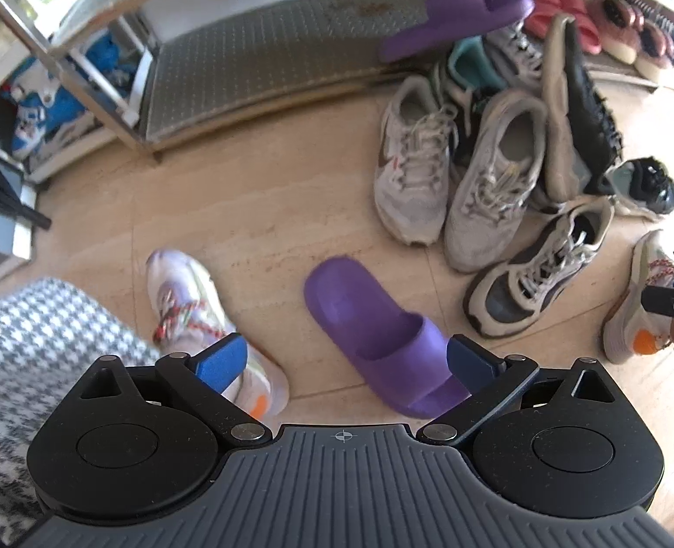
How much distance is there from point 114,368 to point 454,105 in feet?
1.53

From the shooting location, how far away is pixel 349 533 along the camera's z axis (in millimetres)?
39

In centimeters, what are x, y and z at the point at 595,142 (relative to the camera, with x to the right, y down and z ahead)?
(28.8, -14.6, 26.3)

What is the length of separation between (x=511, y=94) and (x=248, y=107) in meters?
0.38

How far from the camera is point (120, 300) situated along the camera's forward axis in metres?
0.48

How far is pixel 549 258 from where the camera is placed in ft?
1.10

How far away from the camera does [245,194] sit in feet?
1.59

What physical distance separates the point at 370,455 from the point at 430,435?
1.4 cm

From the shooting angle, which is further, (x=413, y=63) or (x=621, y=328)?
(x=413, y=63)

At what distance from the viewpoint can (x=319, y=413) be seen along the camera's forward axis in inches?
16.23

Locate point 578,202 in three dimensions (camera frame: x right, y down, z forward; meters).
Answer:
(0.354, -0.103, 0.383)

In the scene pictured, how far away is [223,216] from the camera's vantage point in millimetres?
481

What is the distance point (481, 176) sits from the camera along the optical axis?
13.08 inches

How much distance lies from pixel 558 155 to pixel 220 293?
48.1 centimetres

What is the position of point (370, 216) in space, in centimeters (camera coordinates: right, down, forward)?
(4.7, -8.0, 45.3)

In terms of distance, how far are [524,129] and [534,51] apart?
0.16 metres

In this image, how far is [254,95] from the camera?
1.516 feet

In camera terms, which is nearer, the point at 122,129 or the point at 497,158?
the point at 497,158

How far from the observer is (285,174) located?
482 millimetres

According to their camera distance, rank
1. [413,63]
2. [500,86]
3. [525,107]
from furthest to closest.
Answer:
[413,63]
[500,86]
[525,107]

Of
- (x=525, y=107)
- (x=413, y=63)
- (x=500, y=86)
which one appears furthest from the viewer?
(x=413, y=63)

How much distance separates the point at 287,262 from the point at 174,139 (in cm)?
29.6

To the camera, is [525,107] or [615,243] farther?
[615,243]
